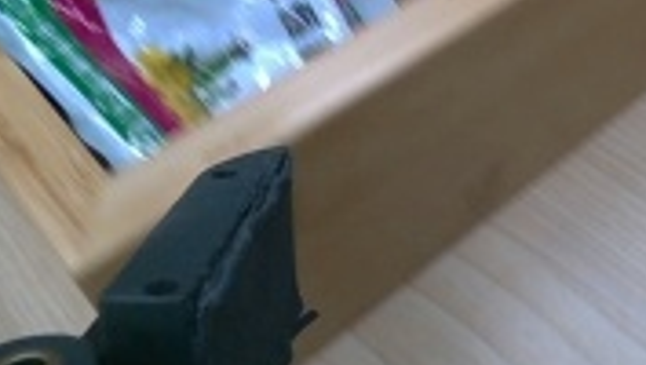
Input: the depth at pixel <202, 323>, in mm?
Output: I'd say 70 mm.
Input: For this image, determine the depth of pixel <224, 74>. Measure in mm.
Output: 163 mm or so.
Input: Checking: how far is pixel <49, 133> from my camera right now, in mm?
Output: It's 132 mm away.
Input: Judging by depth only, is pixel <169, 34> nearer to the viewer than pixel <604, 125>? Reply YES or NO.
Output: YES
Input: From the camera, how far is pixel <158, 279>, in mm?
Output: Roughly 73 mm.
Input: Estimate depth: pixel <187, 359>. Measure in mm.
Output: Its depth is about 70 mm.
Input: Tell me the distance between pixel <224, 74> and pixel <169, 34>. Measure in mm.
Output: It comes to 13 mm.
